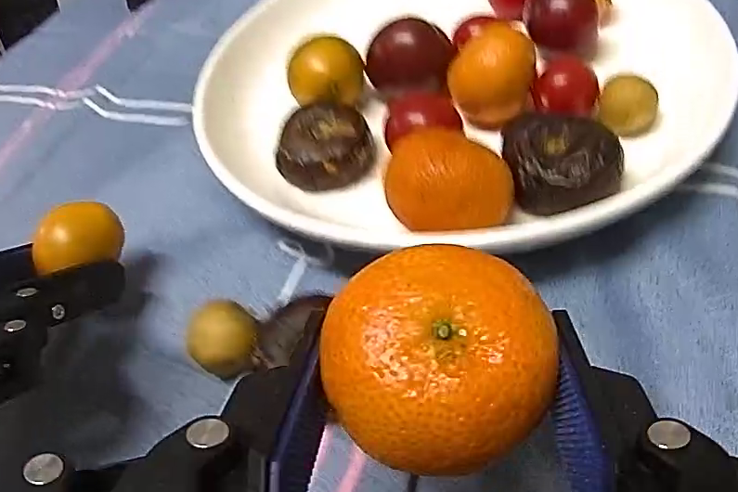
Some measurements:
Edge to edge, how wide is the mandarin @ <439, 343> in centimeters?

4.3

So which is further, the white plate @ <661, 32> or the mandarin @ <439, 343>?

white plate

